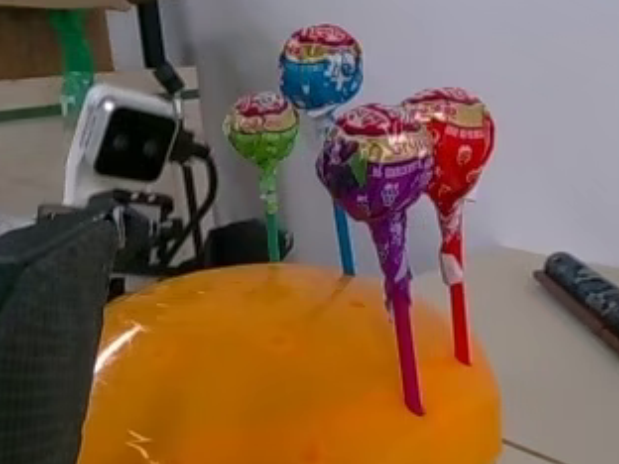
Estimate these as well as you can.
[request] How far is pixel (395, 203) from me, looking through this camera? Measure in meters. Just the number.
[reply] 0.167
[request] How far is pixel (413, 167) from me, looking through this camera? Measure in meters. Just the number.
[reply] 0.166
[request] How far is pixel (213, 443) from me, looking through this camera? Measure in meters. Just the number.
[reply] 0.176
